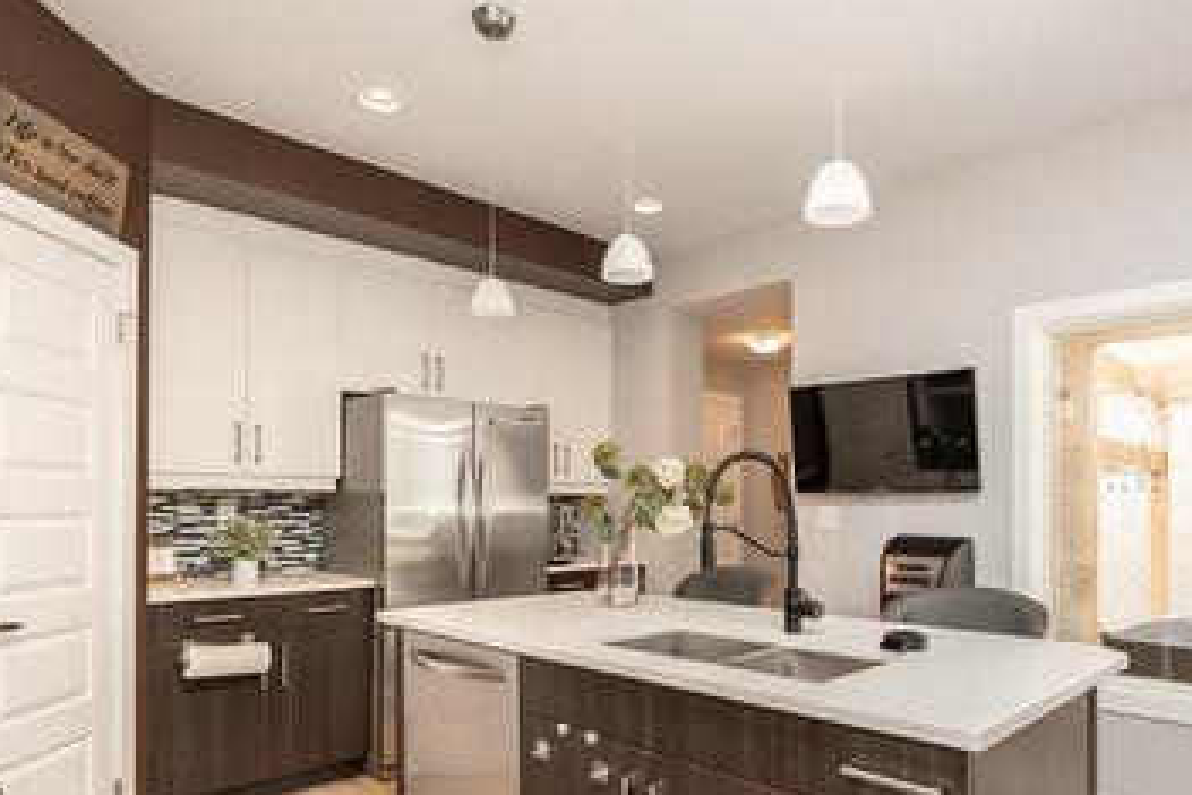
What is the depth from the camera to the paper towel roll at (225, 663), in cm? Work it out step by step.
Edge pixels: (178, 661), (272, 659)
Real size across the line of sight ~ 36.9 cm
Size in pixels = sqrt((272 - 178)**2 + (661 - 659)**2) = 94 px
Focal length ~ 830 px
Depth = focal length * real size / size in pixels = 830 * 36.9 / 94 = 325.8 cm
